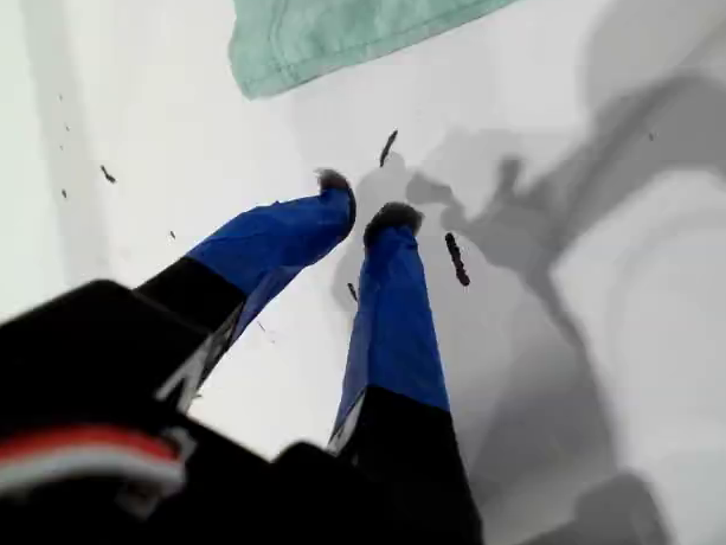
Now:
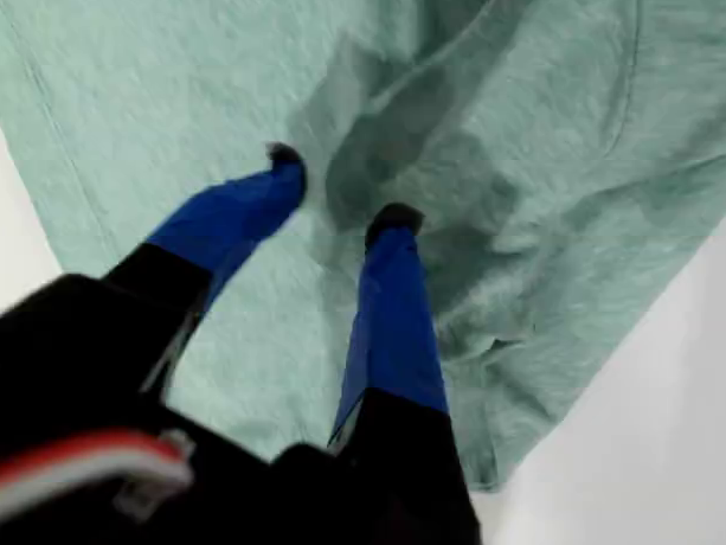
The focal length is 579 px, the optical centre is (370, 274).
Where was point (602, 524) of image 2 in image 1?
out of view
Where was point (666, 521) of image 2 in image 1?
out of view
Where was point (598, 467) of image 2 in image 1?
out of view
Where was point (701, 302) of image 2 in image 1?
out of view
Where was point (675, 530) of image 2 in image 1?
out of view
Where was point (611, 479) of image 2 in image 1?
out of view
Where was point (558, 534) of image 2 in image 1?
out of view
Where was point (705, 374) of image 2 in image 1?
out of view
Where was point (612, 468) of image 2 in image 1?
out of view
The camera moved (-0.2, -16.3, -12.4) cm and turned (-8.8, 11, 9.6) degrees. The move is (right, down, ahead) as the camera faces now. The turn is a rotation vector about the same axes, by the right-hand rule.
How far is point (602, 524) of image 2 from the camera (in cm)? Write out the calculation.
Same point in image 1: out of view, so can't triangulate
Depth ≈ 26.0 cm
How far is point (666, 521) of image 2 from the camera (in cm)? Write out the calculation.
Same point in image 1: out of view, so can't triangulate
Depth ≈ 24.5 cm
